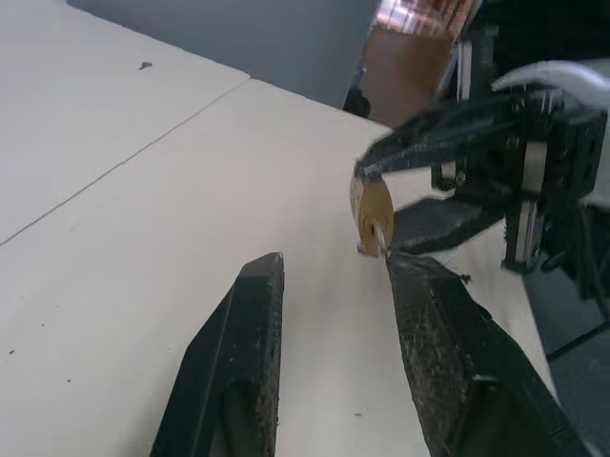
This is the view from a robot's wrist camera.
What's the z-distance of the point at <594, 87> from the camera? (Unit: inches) roughly 6 in
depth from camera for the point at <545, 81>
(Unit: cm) roughly 16 cm
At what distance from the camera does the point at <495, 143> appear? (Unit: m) roughly 0.14 m
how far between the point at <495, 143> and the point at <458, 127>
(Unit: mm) roughly 25 mm
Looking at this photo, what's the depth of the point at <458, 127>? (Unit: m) roughly 0.12 m
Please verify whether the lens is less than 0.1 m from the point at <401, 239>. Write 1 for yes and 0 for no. 0
